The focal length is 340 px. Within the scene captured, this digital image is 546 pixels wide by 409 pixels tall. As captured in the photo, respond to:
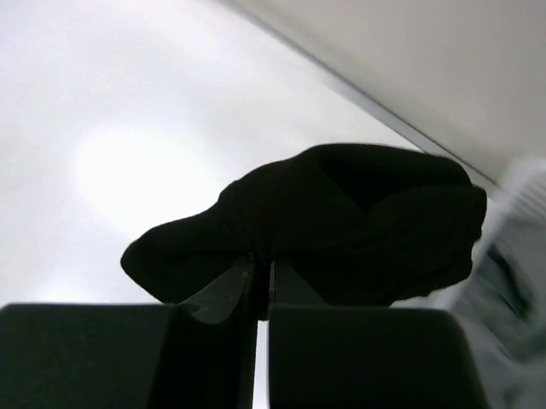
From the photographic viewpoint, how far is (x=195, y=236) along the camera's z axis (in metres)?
0.142

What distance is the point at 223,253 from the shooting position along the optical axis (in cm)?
13.8

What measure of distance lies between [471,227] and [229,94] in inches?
17.08

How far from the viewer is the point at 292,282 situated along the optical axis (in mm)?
93

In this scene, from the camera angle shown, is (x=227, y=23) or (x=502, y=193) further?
(x=227, y=23)

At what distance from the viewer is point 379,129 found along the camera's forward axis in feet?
1.725

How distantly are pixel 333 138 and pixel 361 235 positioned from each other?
396mm

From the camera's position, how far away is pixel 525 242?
418 mm

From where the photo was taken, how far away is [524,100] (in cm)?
35.6

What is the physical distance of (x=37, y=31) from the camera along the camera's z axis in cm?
51.4

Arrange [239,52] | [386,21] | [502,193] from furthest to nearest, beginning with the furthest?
[239,52], [502,193], [386,21]

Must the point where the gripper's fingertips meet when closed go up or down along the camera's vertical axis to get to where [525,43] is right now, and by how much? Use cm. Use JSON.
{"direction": "up", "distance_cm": 16.3}

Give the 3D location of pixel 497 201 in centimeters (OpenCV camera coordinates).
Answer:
(28.0, -0.1, 42.8)

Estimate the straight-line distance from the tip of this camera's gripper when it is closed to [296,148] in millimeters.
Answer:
378

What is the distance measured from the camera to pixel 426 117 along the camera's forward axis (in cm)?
48.7

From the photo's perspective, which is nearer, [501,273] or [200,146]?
[501,273]

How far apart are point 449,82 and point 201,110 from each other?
0.343 metres

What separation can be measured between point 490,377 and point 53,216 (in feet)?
1.976

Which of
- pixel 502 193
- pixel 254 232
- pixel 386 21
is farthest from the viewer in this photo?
pixel 502 193

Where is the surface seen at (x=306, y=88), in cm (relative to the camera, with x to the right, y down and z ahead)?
(4.1, -18.0, 52.8)

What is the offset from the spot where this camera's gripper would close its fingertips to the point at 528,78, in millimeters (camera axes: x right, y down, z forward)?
(252, -142, 180)

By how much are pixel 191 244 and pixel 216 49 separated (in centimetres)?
47.0

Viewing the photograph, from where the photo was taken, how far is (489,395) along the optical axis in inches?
15.53

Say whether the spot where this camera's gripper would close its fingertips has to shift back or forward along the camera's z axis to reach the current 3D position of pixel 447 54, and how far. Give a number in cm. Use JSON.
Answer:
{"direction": "forward", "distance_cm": 21.3}

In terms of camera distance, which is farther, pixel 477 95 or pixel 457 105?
pixel 457 105

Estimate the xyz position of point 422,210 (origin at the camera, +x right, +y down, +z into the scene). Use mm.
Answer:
(66, 4, 155)

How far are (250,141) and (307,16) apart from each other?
188mm
